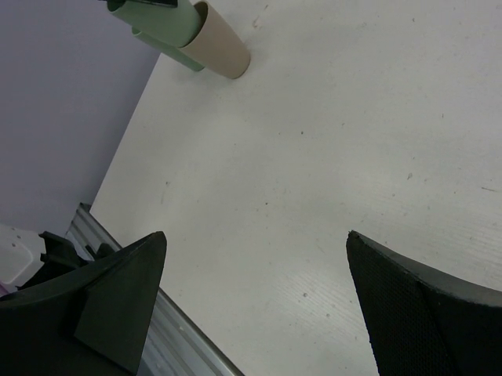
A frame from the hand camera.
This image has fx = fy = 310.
Would a rightward sideways sweep of the gripper, in the camera's view, be the direction that could clip the pale green tumbler at pixel (173, 27)?
[A] no
[B] yes
A

Of two statements, 'the pale green tumbler at pixel (173, 27) is left of the centre' and 'the pale green tumbler at pixel (173, 27) is right of the centre', which is true, the second or the first?
[A] the first
[B] the second
A

